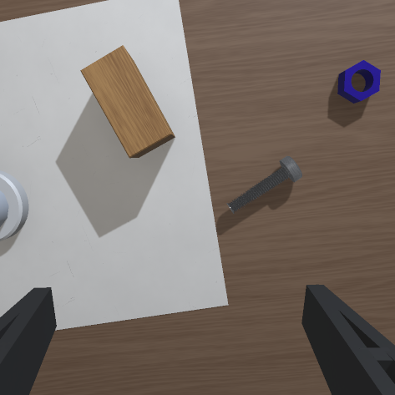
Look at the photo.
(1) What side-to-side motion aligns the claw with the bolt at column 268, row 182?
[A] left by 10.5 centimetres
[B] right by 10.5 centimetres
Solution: [B]
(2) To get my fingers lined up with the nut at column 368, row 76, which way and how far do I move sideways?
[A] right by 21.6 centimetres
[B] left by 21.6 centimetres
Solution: [A]
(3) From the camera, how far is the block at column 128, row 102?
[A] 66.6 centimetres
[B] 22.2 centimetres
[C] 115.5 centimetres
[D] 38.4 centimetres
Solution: [D]
